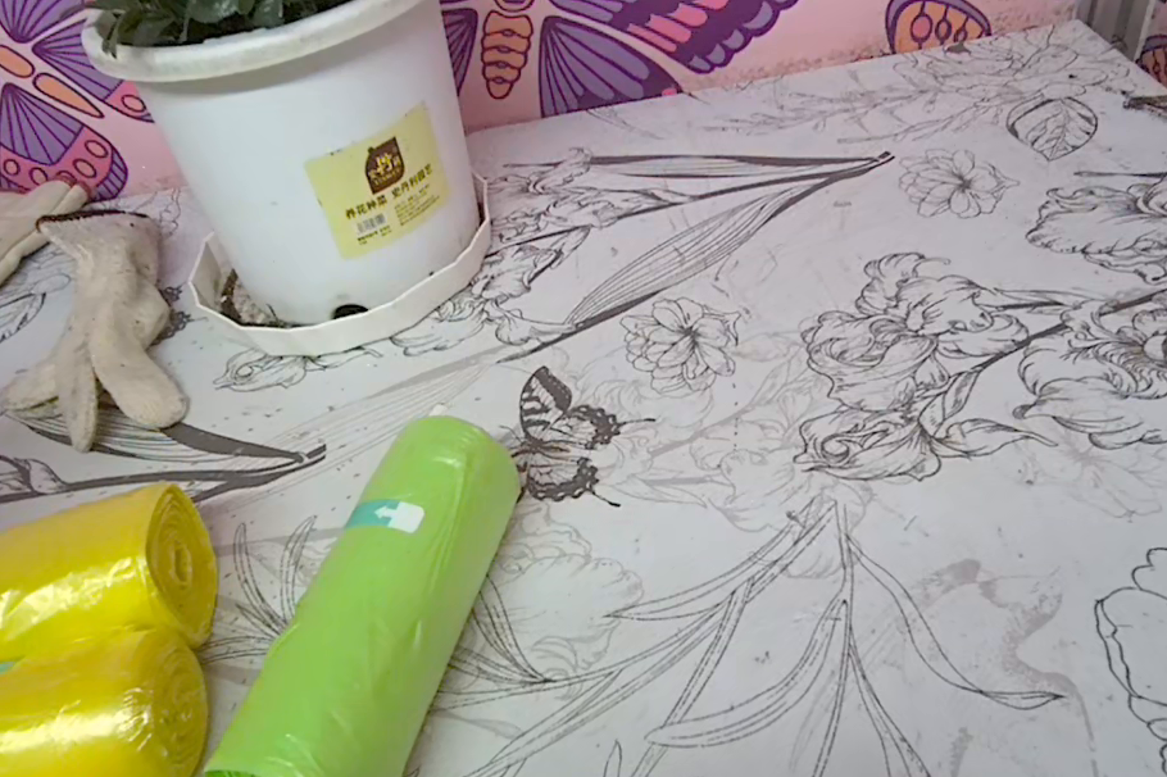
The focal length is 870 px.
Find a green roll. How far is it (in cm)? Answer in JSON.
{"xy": [309, 762], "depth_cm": 22.8}
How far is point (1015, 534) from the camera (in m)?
0.297
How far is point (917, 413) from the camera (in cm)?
34.4
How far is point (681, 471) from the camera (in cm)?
34.1
